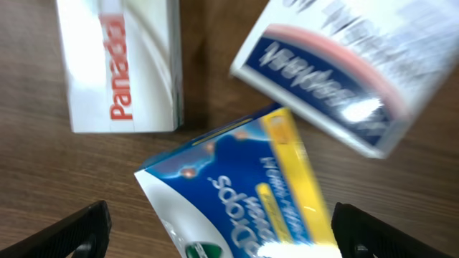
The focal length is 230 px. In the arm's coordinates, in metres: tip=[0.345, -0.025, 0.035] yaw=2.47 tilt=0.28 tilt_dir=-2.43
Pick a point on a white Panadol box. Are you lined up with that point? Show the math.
White Panadol box: pixel (122, 49)
Going straight down, the gripper lands at: (224, 191)
Gap right in the image: about -0.050 m
Gap up in the image: about 0.069 m
Image right, in the arm's axes = (cos(yaw), sin(yaw)) = (cos(2.47), sin(2.47)) = (-0.783, 0.622)
Image up, in the arm's axes = (-sin(yaw), cos(yaw)) = (-0.622, -0.783)
Move = gap right * image right + gap up * image up = -0.050 * (-0.783, 0.622) + 0.069 * (-0.622, -0.783) = (-0.004, -0.085) m
New position = tip + move = (0.345, -0.025) + (-0.004, -0.085) = (0.341, -0.110) m
Length of the move = sqrt((-0.004)^2 + (-0.085)^2) = 0.085 m
Lined up (within 0.02 m)? 0.085 >= 0.02, so no
